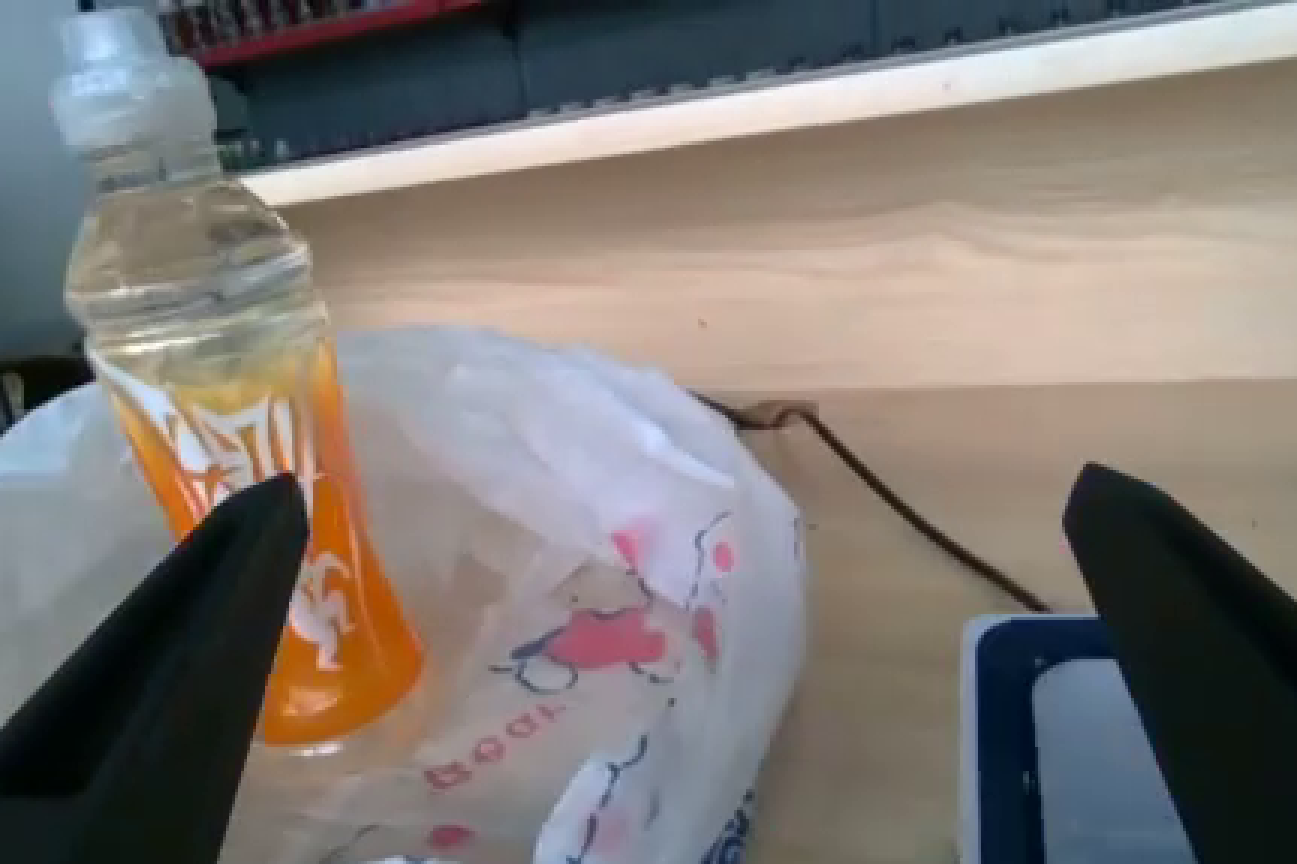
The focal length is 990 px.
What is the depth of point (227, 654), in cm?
9.4
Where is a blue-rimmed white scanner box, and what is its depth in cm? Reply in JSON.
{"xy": [1111, 814], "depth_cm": 17.8}
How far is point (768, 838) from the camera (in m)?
0.272
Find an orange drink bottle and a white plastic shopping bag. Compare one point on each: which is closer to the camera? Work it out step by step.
Orange drink bottle: pixel (236, 453), depth ~ 28.4 cm
White plastic shopping bag: pixel (564, 724), depth ~ 33.4 cm
Comparison: 28.4 < 33.4
Closer to the camera: orange drink bottle
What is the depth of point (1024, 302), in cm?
50.8
